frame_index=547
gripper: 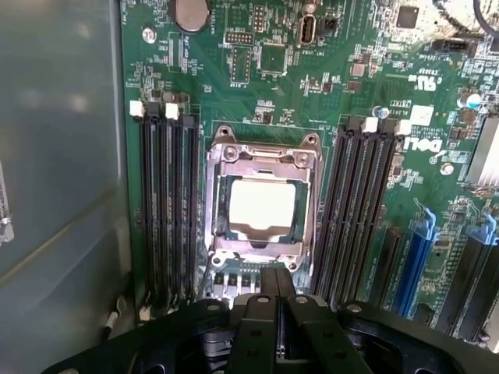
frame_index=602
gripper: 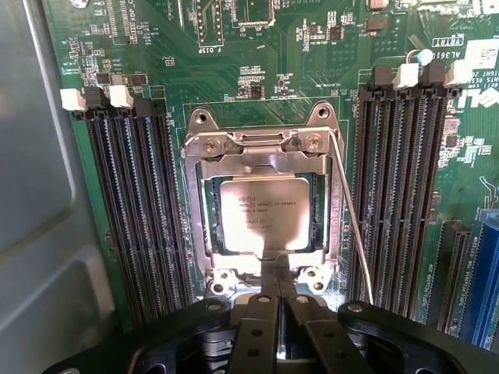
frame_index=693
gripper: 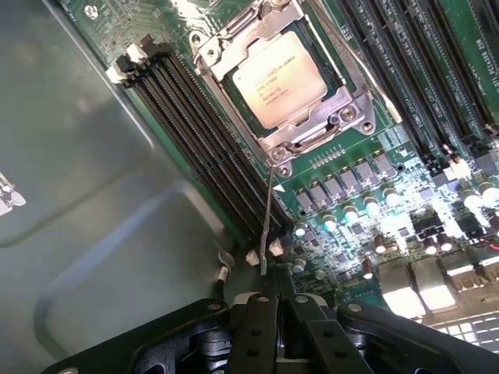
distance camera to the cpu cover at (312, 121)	17.1 cm
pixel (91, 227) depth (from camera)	14.5 cm
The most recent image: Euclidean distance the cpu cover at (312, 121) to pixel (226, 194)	8.0 cm
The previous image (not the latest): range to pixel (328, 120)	13.9 cm
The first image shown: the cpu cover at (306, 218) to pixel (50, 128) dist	15.4 cm
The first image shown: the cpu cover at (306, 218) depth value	20.9 cm
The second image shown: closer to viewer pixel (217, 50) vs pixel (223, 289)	Pixel (217, 50)
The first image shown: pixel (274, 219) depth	20.6 cm
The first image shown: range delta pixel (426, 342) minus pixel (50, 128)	-4.2 cm
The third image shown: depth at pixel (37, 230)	12.5 cm
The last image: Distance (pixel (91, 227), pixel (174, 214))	6.0 cm
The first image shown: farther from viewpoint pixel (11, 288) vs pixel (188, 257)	Pixel (188, 257)
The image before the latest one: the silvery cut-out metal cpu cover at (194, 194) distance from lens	15.1 cm
